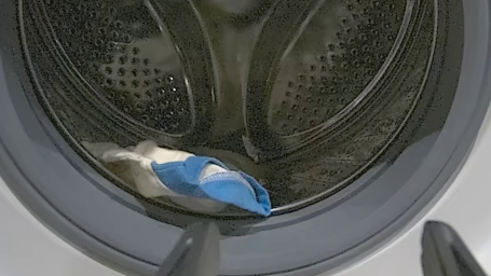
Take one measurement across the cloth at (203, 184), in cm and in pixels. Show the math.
Actual size ≈ 14.3 cm
Endpoints: (91, 152), (269, 203)
Apparent size = sqrt((269 - 91)^2 + (203 - 152)^2) = 185 px
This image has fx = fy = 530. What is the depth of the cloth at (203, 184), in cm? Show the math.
Distance from the camera = focal length * actual size / apparent size = 530 * 14.3 / 185 = 41.0 cm
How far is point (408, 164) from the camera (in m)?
0.375
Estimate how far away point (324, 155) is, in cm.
43.2
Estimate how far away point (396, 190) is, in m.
0.378
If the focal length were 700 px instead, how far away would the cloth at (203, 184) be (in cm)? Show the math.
Distance from the camera = focal length * actual size / apparent size = 700 * 14.3 / 185 = 54.1 cm
